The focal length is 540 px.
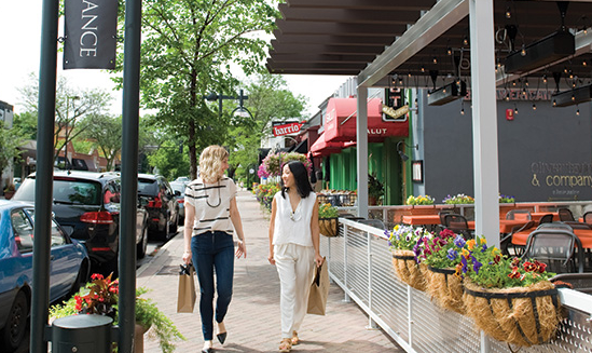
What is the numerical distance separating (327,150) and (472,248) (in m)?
21.6

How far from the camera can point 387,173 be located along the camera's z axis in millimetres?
20605

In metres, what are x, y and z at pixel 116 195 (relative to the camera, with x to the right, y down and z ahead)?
(-3.07, 0.33, 9.19)

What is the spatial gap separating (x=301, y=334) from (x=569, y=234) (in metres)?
3.33

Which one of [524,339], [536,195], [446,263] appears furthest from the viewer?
[536,195]

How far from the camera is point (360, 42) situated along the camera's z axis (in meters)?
8.59

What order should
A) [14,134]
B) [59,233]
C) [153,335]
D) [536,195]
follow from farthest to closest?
1. [14,134]
2. [536,195]
3. [59,233]
4. [153,335]

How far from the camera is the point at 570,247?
6.24m

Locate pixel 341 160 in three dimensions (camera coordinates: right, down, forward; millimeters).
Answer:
(2469, -886, 29621)

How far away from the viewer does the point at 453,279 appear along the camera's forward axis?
3.19 metres

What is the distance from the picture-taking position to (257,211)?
28.0 meters

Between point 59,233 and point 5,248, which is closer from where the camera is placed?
point 5,248

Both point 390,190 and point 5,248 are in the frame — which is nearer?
point 5,248

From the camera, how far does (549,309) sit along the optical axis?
8.03 feet

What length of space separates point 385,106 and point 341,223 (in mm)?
10788

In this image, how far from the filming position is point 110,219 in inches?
334

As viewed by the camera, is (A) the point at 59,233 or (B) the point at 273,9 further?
(B) the point at 273,9

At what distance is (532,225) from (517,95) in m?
10.00

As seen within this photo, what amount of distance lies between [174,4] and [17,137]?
3757cm

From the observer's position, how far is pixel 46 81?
2981 mm

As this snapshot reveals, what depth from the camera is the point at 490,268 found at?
2921 mm

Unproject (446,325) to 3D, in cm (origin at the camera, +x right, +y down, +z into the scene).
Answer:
(102, 100, 368)

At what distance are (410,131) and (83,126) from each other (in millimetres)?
40952
